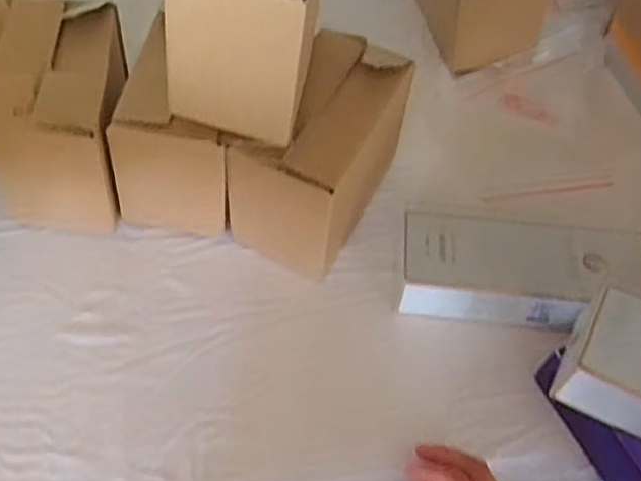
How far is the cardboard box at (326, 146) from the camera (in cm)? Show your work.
Endpoints: (372, 43), (253, 250)
True span ≈ 21.5 cm
Span in pixels = sqrt((372 - 253)^2 + (250 - 43)^2) = 239 px
Focal length ≈ 670 px
Distance = focal length * true span / span in pixels = 670 * 21.5 / 239 = 60.3 cm
